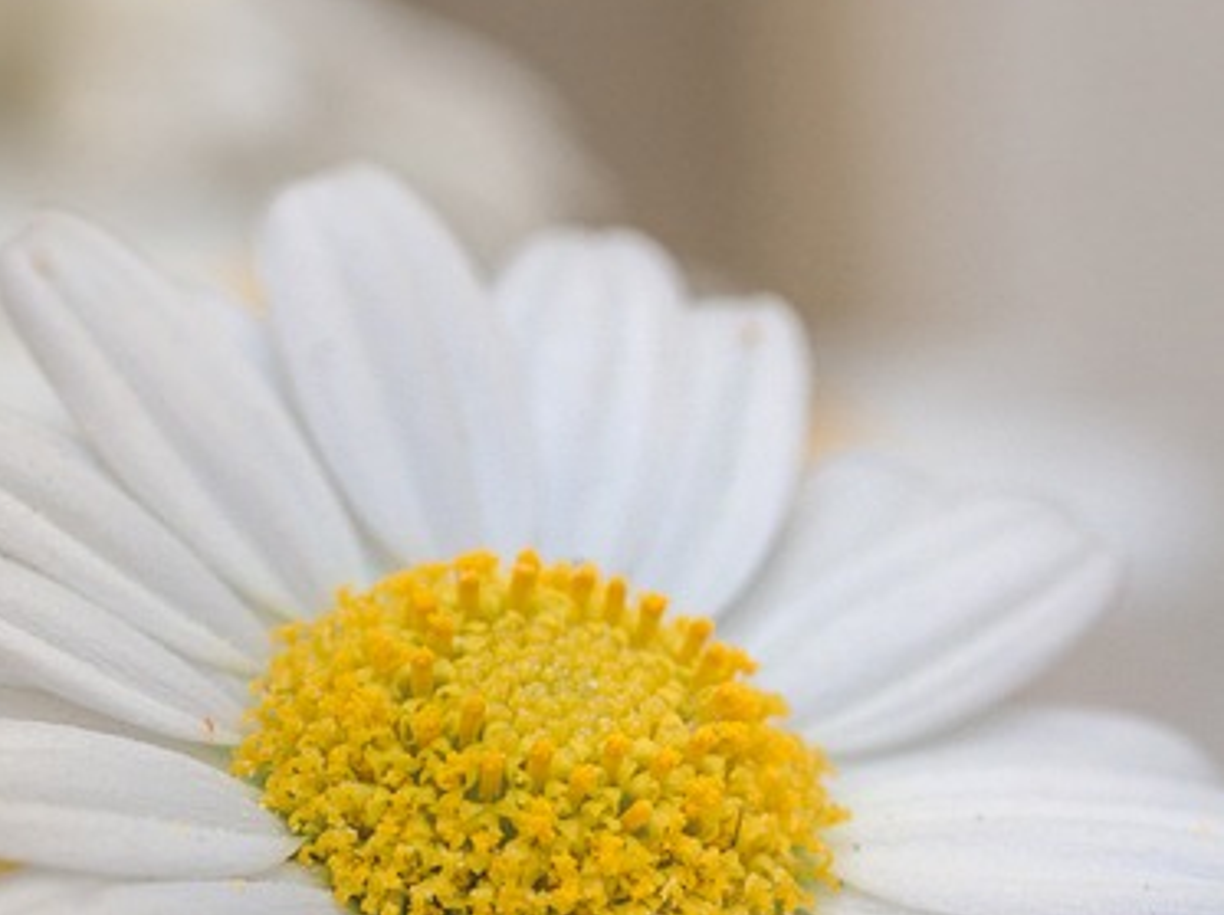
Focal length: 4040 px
> distance camera the yellow disc florets @ (543,775)
In centimeters, please.
about 10.6 centimetres
> How far is the spot at pixel (739,693) away from the yellow disc florets @ (543,775), in centimeters?
about 0.7 centimetres
> Can you tell how far the spot at pixel (697,867) is from the camera, in centimeters?
about 10.6 centimetres
> Now find how far the spot at pixel (119,772) is from the spot at pixel (789,506). In centimeters, please.
about 2.6 centimetres
> What is the distance between the camera and the spot at pixel (739,693), in centimeters?
about 10.9 centimetres
> Where along the depth axis is the spot at pixel (789,506), counting from the camera, in centimeters?
about 11.5 centimetres
> How far into the scene is the spot at pixel (119,772), counting from the camera, in centimeters?
about 9.6 centimetres
